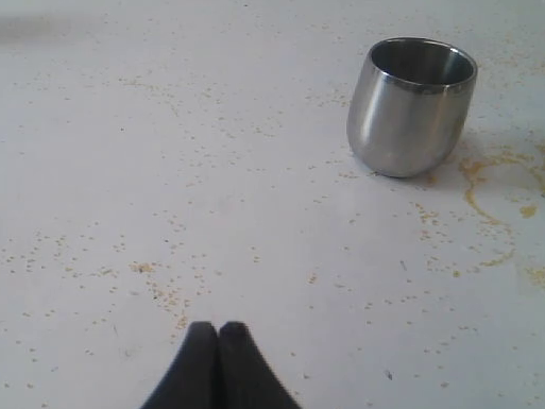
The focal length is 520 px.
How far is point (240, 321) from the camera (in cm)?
27.2
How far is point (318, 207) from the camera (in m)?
0.343
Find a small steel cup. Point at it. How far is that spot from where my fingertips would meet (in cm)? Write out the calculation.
Where the fingertips would meet: at (216, 360), depth: about 12.0 cm
Small steel cup: at (411, 107), depth: about 32.5 cm
Forward = object depth - fingertip depth = 32.5 - 12.0 = 20.5 cm
Right of the fingertips: about 12.3 cm
Down from the fingertips: about -10.2 cm
Distance = sqrt(forward^2 + right^2 + down^2) = sqrt(20.5^2 + 12.3^2 + (-10.2)^2) = 26.0 cm
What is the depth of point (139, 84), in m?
0.475
